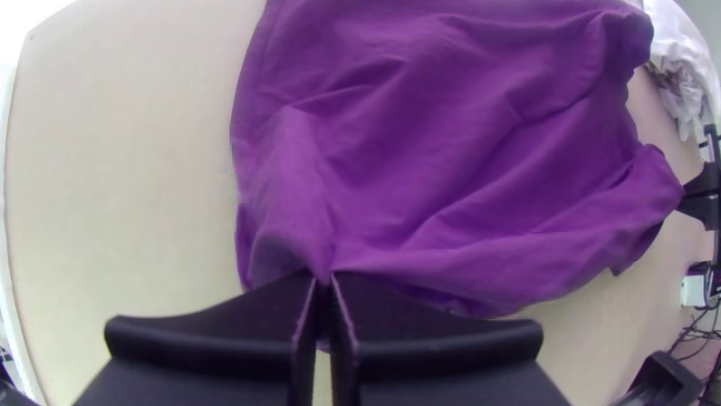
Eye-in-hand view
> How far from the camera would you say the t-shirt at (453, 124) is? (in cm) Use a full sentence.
Measured from the camera, the t-shirt at (453, 124) is 22.3 centimetres away.
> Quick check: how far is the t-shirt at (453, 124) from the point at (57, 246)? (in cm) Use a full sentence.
From the t-shirt at (453, 124) to the point at (57, 246) it is 36.0 centimetres.
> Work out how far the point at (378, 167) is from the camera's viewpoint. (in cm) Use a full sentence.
In this image, the depth of the point at (378, 167) is roughly 21.7 centimetres.
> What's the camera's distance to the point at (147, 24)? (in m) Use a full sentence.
The camera is separated from the point at (147, 24) by 0.225 metres.
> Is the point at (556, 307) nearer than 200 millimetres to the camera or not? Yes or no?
no
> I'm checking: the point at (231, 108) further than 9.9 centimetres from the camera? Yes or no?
yes
